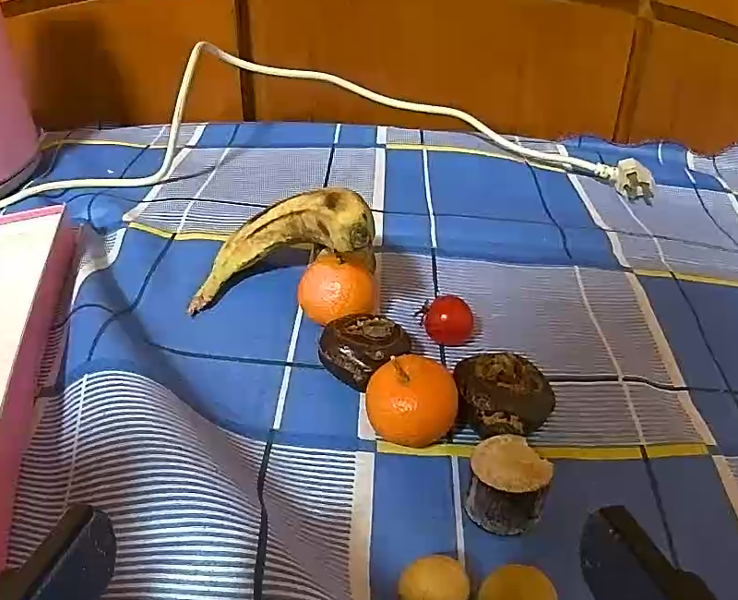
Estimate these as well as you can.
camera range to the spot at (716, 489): 22 cm
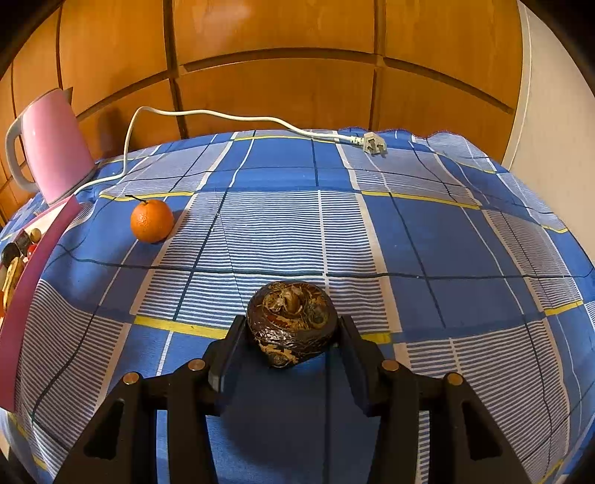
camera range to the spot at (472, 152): 33 cm
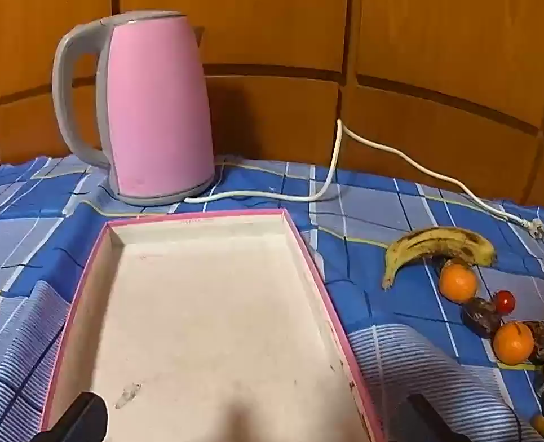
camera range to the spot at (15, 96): 56 cm
